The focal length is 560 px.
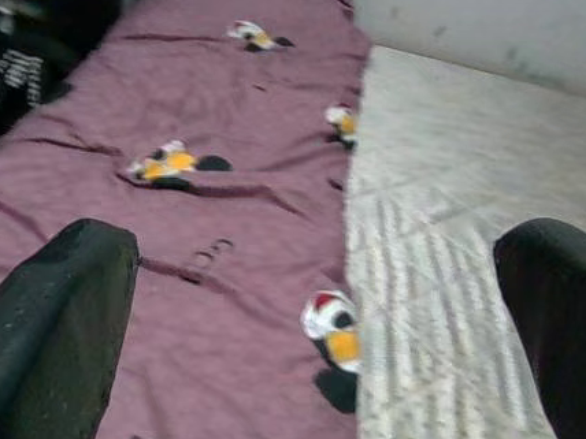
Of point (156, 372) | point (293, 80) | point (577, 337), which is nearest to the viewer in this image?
point (577, 337)

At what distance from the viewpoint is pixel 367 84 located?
1138mm

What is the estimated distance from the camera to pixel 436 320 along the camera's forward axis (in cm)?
63.5

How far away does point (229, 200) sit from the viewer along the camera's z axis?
2.270 ft

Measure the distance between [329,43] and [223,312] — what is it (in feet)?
2.484

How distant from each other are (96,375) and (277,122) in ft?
2.623

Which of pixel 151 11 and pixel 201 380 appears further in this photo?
pixel 151 11

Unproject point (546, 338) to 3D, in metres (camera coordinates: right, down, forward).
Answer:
(0.040, 0.019, 0.089)

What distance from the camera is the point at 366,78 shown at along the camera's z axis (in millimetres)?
1156

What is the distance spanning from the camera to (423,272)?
69.7cm

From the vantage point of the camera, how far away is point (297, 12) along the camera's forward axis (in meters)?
1.170

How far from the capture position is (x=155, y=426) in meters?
0.404

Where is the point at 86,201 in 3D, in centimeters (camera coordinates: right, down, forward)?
(-23.7, -2.1, 63.8)

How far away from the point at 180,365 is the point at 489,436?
29.2cm

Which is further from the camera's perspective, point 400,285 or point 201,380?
point 400,285

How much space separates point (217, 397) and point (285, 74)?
0.677m

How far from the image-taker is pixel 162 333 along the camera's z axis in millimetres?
511

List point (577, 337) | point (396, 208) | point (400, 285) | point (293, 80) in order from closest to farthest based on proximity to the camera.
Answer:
point (577, 337), point (400, 285), point (396, 208), point (293, 80)

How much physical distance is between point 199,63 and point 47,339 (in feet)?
3.144

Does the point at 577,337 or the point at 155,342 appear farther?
the point at 155,342

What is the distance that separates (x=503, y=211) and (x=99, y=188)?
58.1 cm

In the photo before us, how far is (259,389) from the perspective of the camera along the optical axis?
1.589 feet

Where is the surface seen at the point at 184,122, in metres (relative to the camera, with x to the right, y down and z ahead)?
(-0.159, -0.142, 0.813)
